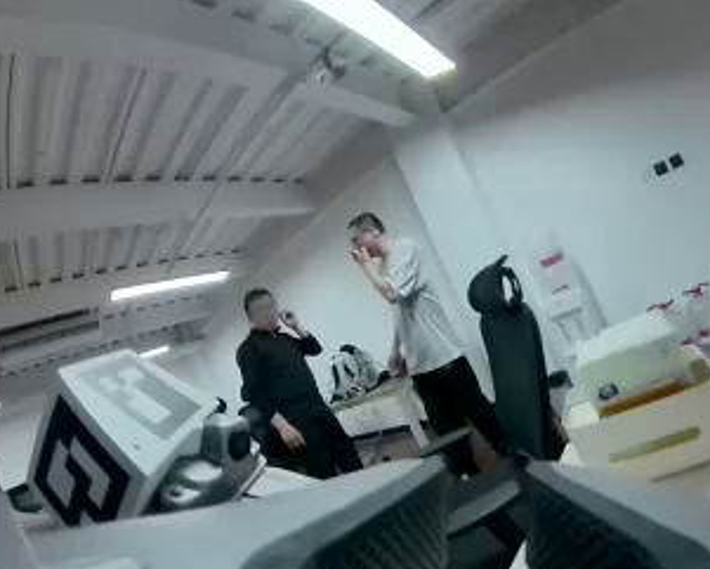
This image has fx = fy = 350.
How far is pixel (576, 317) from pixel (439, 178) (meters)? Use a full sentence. Taking depth into account, pixel (576, 317) and pixel (439, 178) are 1.61 m apart.
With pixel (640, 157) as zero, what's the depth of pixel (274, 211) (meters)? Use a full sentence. Pixel (274, 211) is farther from the camera than pixel (640, 157) by 1.85 m.
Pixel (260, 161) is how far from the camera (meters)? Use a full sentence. Pixel (260, 161) has a depth from the camera of 3.38 m.
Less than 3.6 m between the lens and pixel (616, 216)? Yes.
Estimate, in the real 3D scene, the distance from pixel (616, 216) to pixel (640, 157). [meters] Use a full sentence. The actual distance between pixel (616, 216) and pixel (640, 157) is close to 0.48 m.
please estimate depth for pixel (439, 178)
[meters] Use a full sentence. The distance between the lens and pixel (439, 178) is 2.89 m.
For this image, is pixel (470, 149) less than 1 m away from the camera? No.
